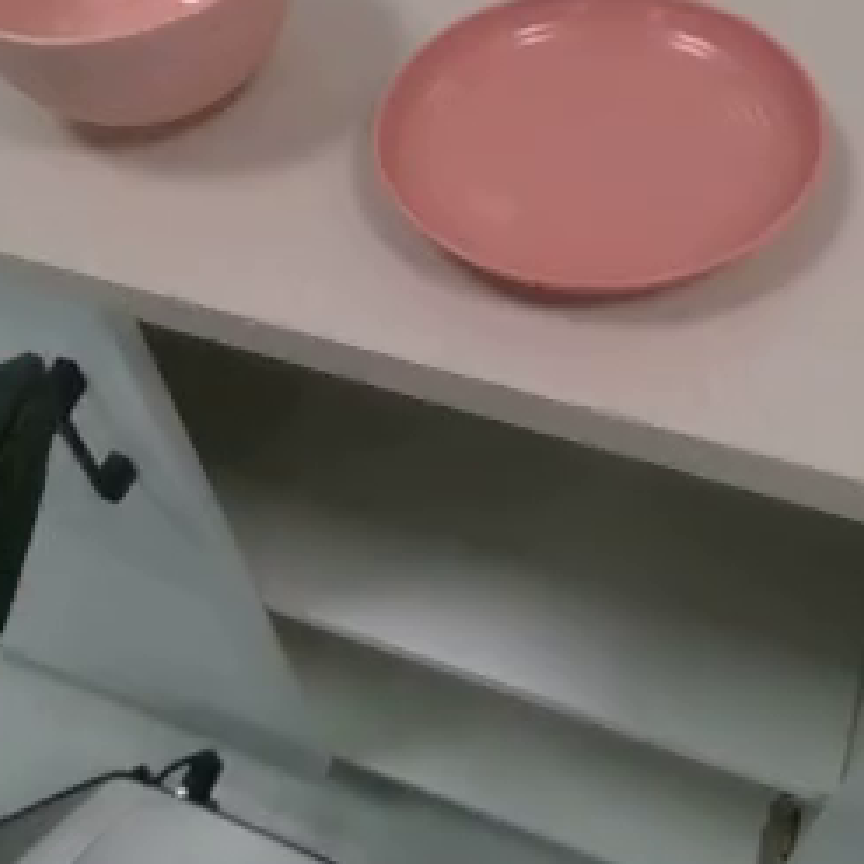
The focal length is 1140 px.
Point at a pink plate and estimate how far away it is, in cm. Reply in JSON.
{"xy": [599, 120], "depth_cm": 45.6}
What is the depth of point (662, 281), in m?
0.395
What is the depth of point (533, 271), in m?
0.414
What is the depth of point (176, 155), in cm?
47.1
